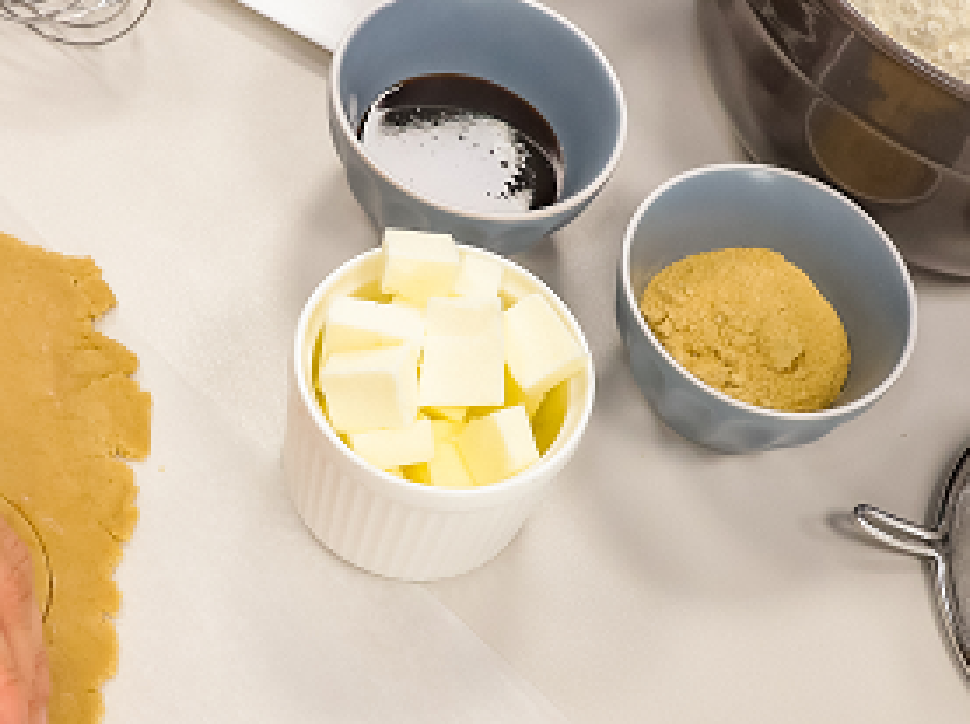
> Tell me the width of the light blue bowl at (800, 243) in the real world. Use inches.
It's about 3.6in across.
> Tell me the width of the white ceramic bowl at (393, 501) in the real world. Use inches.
It's about 3.7in across.
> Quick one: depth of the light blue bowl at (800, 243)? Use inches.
Close to 29.3in.
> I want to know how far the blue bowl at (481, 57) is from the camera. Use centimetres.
It's about 77.2cm away.
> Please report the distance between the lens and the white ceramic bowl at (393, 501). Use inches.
Around 26.8in.
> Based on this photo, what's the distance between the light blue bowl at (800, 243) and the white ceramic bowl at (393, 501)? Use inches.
The distance is about 6.3in.
